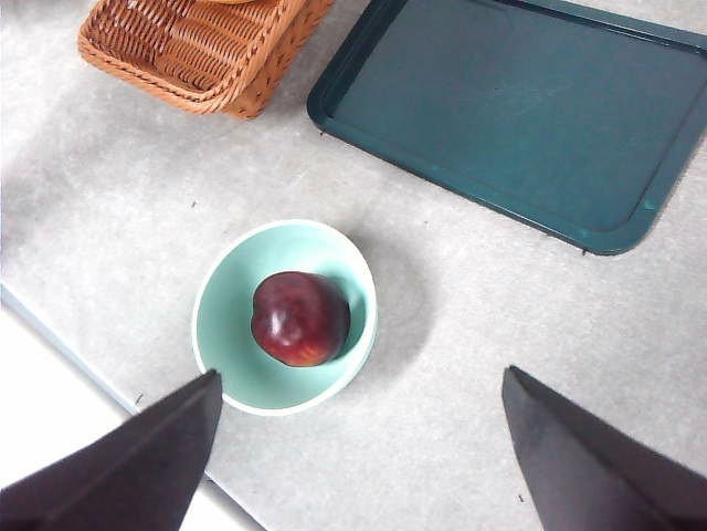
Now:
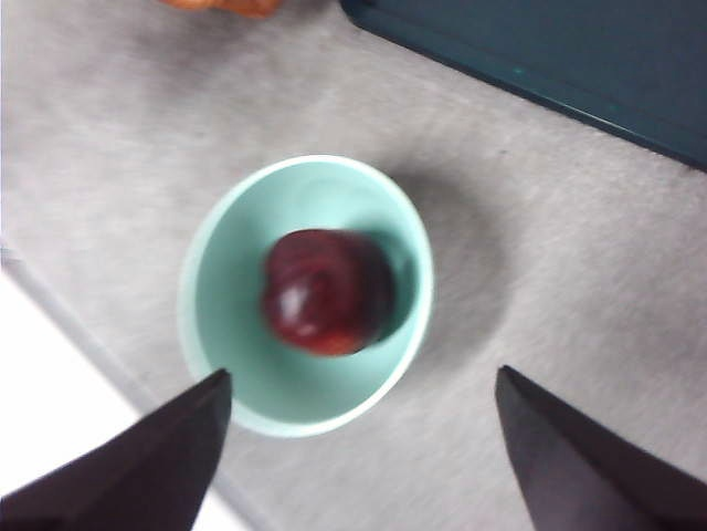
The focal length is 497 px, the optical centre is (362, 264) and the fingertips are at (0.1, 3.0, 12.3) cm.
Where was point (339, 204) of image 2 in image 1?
[309, 255]
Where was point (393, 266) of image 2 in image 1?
[349, 300]
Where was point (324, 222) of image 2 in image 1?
[297, 268]
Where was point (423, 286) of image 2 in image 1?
[371, 314]
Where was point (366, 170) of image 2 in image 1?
[329, 231]
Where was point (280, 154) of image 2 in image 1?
[261, 220]
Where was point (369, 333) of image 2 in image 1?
[331, 348]
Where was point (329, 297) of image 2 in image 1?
[303, 319]
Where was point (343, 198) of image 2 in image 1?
[311, 251]
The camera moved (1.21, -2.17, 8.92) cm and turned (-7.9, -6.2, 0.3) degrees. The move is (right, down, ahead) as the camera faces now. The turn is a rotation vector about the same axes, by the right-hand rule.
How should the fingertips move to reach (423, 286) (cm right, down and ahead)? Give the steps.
Same point in image 1: (371, 314)
Lens distortion: small
Corrected for the turn = (371, 314) rotated by (7.9, 6.2, -0.3) degrees = (425, 245)
Parallax in y = 245 - 286 = -41 px
Pixels from centre = 245 - 264 = -19 px
Depth = (focal length * move down - pixels from centre * move ahead) / parallax = (497 * (-2.17) - (-19) * 8.92) / (-41) = (-1078.49 - (-169.48)) / (-41) = -909.01 / (-41) = 22.2 cm
Right of the camera = (x - centre x) * depth / focal length = (423 - 362) * 22.2 / 497 = 2.7 cm
Down from the camera = (y - centre y) * depth / focal length = (286 - 264) * 22.2 / 497 = 1.0 cm
From the fingertips = (right, down, depth) - fingertips = (2.7, 1.0, 22.2) - (0.1, 3.0, 12.3) = (2.6, -2.0, 9.9) cm
Between the fingers? no
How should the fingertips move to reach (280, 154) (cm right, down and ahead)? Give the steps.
Same point in image 1: (261, 220)
Lens distortion: small
Corrected for the turn = (261, 220) rotated by (7.9, 6.2, -0.3) degrees = (314, 151)
Parallax in x = 314 - 280 = 34 px
Pixels from centre = 314 - 362 = -48 px
Depth = (focal length * move right - pixels from centre * move ahead) / parallax = (497 * 1.21 - (-48) * 8.92) / 34 = (601.37 - (-428.16)) / 34 = 1029.53 / 34 = 30.3 cm
Right of the camera = (x - centre x) * depth / focal length = (280 - 362) * 30.3 / 497 = -5.0 cm
Down from the camera = (y - centre y) * depth / focal length = (154 - 264) * 30.3 / 497 = -6.7 cm
From the fingertips = (right, down, depth) - fingertips = (-5.0, -6.7, 30.3) - (0.1, 3.0, 12.3) = (-5.1, -9.7, 18.0) cm
Between the fingers? no
